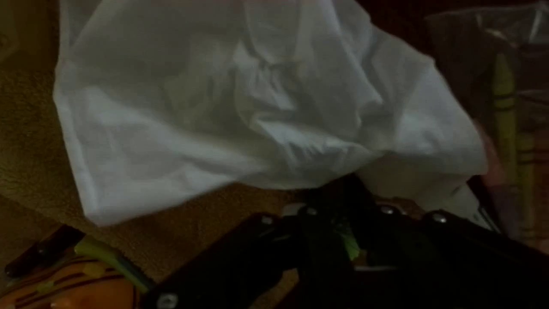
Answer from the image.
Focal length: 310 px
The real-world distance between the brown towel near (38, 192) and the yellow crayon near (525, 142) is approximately 261mm.
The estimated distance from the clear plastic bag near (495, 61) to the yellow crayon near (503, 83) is 12mm.
